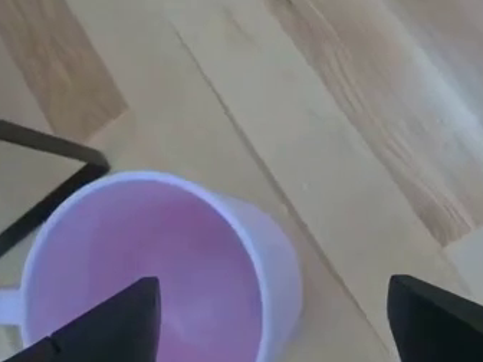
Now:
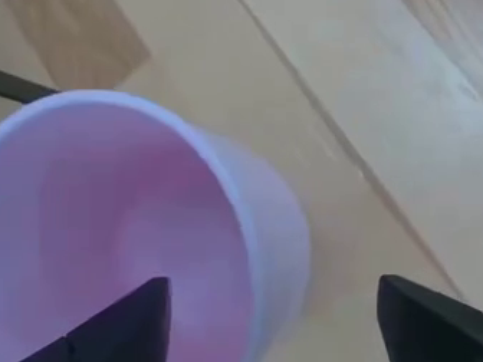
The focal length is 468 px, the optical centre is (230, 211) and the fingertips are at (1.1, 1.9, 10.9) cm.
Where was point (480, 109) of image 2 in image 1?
[373, 162]
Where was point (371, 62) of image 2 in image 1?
[295, 122]
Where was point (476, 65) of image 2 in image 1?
[370, 128]
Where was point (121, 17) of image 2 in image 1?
[106, 76]
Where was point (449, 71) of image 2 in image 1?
[351, 132]
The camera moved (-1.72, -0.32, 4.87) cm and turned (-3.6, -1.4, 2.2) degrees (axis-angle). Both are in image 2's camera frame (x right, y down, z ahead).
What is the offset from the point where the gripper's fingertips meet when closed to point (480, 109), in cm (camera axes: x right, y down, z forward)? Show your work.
Same point in image 1: (373, 162)
Lens distortion: small
Corrected for the turn = (373, 162) rotated by (3.6, 1.4, -2.2) degrees = (384, 126)
Shift in x = 384 - 480 = -96 px
Pixels from centre = 384 - 230 = 154 px
Depth = (focal length * move right - pixels from centre * move ahead) / shift = (468 * (-1.72) - 154 * 4.87) / (-96) = (-804.96 - 749.98) / (-96) = -1554.94 / (-96) = 16.2 cm
Right of the camera = (x - centre x) * depth / focal length = (480 - 230) * 16.2 / 468 = 8.7 cm
Down from the camera = (y - centre y) * depth / focal length = (109 - 211) * 16.2 / 468 = -3.5 cm
From the fingertips = (right, down, depth) - fingertips = (8.7, -3.5, 16.2) - (1.1, 1.9, 10.9) = (7.6, -5.4, 5.3) cm
Would closing now pinch that exact spot? no
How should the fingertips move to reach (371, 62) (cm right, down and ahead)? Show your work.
Same point in image 1: (295, 122)
Lens distortion: small
Corrected for the turn = (295, 122) rotated by (3.6, 1.4, -2.2) degrees = (304, 88)
Shift in x = 304 - 371 = -67 px
Pixels from centre = 304 - 230 = 74 px
Depth = (focal length * move right - pixels from centre * move ahead) / shift = (468 * (-1.72) - 74 * 4.87) / (-67) = (-804.96 - 360.38) / (-67) = -1165.34 / (-67) = 17.4 cm
Right of the camera = (x - centre x) * depth / focal length = (371 - 230) * 17.4 / 468 = 5.2 cm
Down from the camera = (y - centre y) * depth / focal length = (62 - 211) * 17.4 / 468 = -5.5 cm
From the fingertips = (right, down, depth) - fingertips = (5.2, -5.5, 17.4) - (1.1, 1.9, 10.9) = (4.1, -7.4, 6.5) cm
Would closing now pinch that exact spot? no
